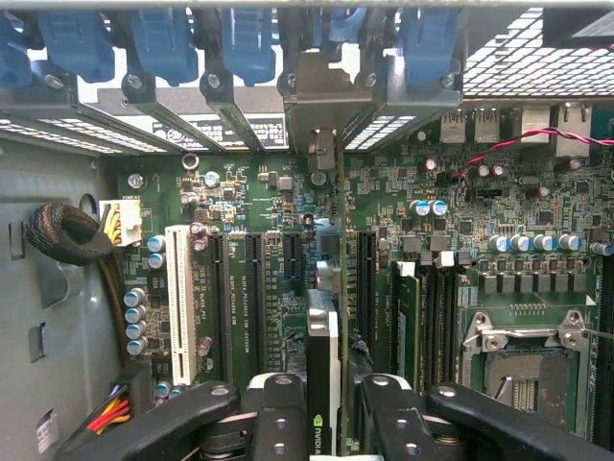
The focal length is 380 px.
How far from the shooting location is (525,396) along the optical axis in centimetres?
22.2

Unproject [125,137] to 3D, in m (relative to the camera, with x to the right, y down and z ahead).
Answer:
(-0.072, -0.039, 0.150)

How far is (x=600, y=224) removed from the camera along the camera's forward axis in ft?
0.706

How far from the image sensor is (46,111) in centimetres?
10.1

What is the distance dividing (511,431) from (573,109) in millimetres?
164

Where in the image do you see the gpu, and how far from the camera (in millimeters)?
(322,336), 132 millimeters

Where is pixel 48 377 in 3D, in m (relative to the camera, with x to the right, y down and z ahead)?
(-0.110, 0.061, 0.159)

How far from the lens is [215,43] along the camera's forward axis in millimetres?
93

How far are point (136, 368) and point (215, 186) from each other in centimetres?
10.9

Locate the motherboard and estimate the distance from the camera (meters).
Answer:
[250,211], 0.209 meters

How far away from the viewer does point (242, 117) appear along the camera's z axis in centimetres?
12.2

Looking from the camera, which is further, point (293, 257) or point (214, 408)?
point (293, 257)

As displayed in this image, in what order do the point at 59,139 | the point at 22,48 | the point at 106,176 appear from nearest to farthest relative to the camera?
the point at 22,48, the point at 59,139, the point at 106,176

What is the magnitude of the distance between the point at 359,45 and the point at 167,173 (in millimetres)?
143

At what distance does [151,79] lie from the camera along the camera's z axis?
0.316 feet

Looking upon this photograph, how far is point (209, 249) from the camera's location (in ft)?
0.671

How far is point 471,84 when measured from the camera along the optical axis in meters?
0.153

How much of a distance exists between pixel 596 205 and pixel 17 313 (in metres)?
0.289

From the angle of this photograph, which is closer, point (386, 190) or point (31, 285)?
point (31, 285)
